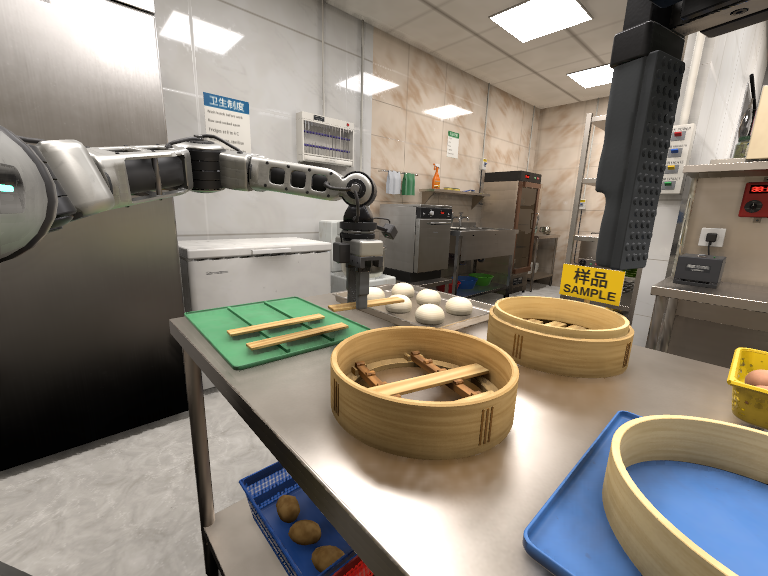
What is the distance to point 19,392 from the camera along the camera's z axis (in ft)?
4.387

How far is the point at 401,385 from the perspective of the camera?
1.654 feet

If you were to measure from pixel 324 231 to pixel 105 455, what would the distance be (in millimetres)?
1981

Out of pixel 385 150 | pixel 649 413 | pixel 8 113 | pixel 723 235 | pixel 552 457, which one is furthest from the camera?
pixel 385 150

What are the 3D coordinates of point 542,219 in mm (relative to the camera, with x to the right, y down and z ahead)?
(2497, -1079, 5444)

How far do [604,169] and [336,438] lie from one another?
401mm

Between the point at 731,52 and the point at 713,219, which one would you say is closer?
the point at 713,219

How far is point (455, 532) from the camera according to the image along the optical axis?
1.004 ft

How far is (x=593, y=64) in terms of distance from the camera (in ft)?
12.029

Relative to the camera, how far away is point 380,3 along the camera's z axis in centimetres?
270.2

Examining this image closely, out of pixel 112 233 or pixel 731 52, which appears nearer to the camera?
pixel 112 233

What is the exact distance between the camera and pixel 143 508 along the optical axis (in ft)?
4.097

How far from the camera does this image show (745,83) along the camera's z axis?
2.597m

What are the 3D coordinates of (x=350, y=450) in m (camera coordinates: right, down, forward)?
(-0.039, 0.191, 0.406)

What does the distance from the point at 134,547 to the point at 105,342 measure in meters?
0.815

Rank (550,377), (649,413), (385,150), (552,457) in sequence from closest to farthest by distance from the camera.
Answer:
(552,457) → (649,413) → (550,377) → (385,150)

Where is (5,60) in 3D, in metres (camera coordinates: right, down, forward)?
(-1.277, -0.768, 1.166)

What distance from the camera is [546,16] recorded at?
2784 mm

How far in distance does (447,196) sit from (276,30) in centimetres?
238.2

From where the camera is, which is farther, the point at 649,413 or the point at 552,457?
the point at 649,413

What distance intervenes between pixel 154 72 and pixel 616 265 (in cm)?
189.2

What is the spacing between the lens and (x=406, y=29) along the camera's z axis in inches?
121.12

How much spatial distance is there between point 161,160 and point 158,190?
4.7cm
